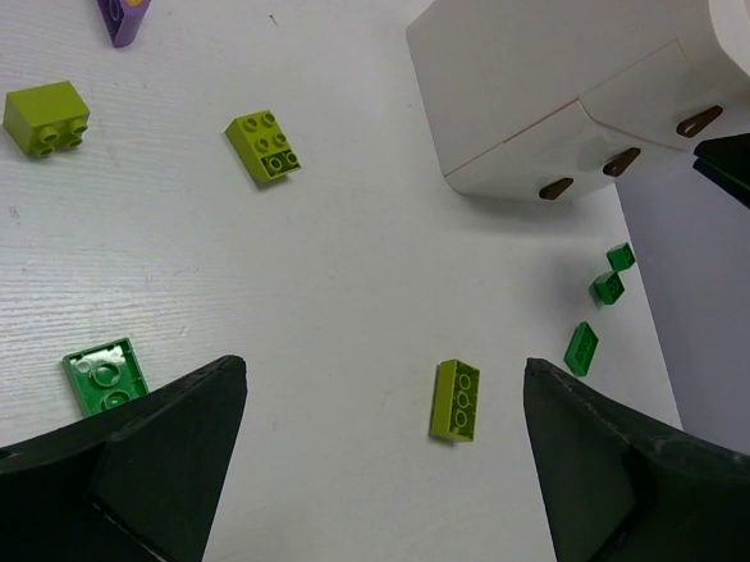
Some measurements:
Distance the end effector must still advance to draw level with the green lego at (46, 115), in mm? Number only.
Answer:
160
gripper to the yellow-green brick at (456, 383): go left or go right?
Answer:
right
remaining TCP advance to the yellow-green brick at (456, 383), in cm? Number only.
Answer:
14.3
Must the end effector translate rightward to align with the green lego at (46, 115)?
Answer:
Nope.
